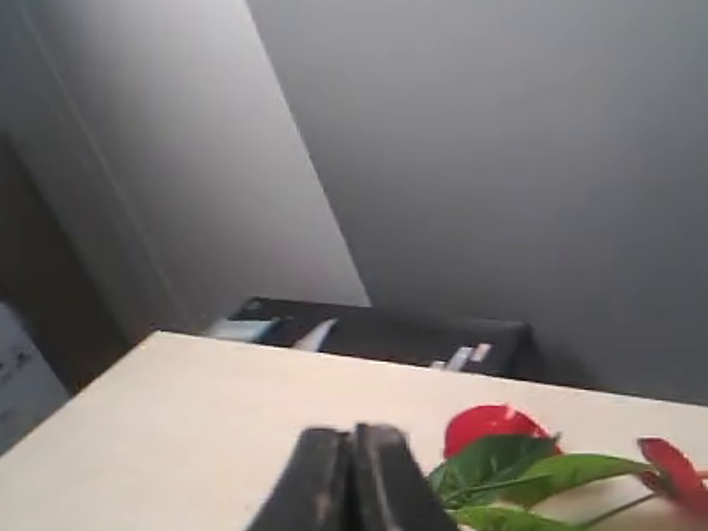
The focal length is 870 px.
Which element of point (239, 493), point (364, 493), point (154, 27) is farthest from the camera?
point (154, 27)

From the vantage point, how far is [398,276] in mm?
1203

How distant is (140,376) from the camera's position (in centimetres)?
113.0

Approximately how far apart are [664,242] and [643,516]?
1.346 feet

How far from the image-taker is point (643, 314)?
3.349 ft

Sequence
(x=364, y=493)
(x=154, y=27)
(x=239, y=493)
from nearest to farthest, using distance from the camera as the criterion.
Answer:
(x=364, y=493) → (x=239, y=493) → (x=154, y=27)

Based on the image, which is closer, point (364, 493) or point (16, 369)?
point (364, 493)

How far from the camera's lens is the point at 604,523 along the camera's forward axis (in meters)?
0.629

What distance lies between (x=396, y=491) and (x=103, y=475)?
0.923 m

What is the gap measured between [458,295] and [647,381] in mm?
259

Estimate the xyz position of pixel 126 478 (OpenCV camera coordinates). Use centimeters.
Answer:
(-24.2, 22.7, 93.1)

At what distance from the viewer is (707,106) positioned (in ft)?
2.784

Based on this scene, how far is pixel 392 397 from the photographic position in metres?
0.874

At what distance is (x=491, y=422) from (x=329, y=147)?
57.3 cm

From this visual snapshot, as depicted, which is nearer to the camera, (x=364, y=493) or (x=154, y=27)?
(x=364, y=493)

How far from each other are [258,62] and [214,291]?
0.605 meters

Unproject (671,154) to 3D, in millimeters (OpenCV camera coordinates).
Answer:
(326, -114, 894)

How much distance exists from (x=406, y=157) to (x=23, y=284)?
1304 mm

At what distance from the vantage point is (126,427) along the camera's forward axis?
1.028 m

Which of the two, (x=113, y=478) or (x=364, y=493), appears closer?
(x=364, y=493)

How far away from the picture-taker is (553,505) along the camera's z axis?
66.0 centimetres

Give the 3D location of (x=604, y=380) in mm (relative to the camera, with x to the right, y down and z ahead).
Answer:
(318, 146, 1109)

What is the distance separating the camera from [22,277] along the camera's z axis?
2.057 metres
